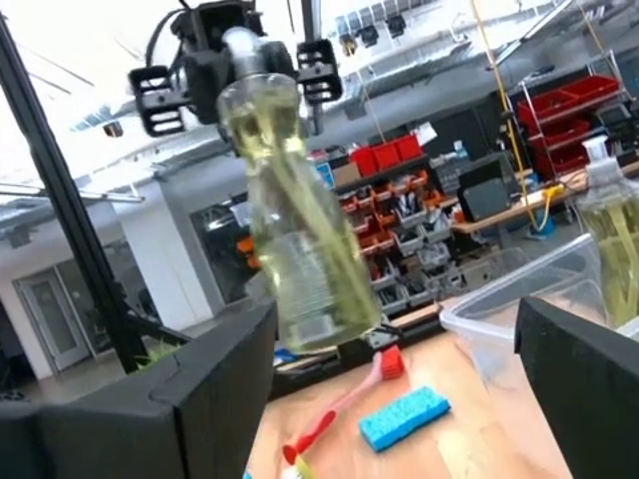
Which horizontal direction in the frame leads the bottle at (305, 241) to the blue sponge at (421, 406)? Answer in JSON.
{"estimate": "right"}
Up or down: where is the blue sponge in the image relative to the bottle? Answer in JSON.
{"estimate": "down"}
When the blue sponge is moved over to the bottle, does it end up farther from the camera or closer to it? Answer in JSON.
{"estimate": "closer"}
